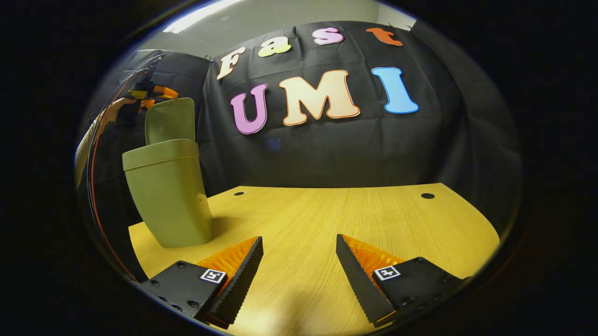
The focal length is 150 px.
distance camera the surface at (317, 258)
Measure in centimetres. Just the number. 23.5
Estimate the true distance between the wooden tabletop located at (336, 219) and the surface at (317, 258). Measure in centimetres. Just the number. 17.0
The wooden tabletop located at (336, 219) and the surface at (279, 94): which one is nearer to the camera? wooden tabletop located at (336, 219)
